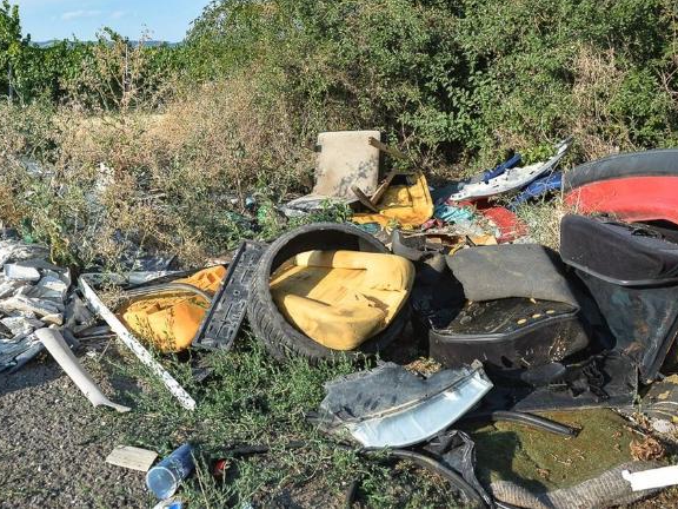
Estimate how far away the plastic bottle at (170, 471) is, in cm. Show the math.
Endpoints: (147, 487), (194, 450)
True span ≈ 24.9 cm
Span in the image = √((194 - 147)² + (487 - 450)²) = 60 px
Focal length ≈ 740 px
Distance from the camera = focal length · true span / span in the image = 740 · 24.9 / 60 = 307.1 cm
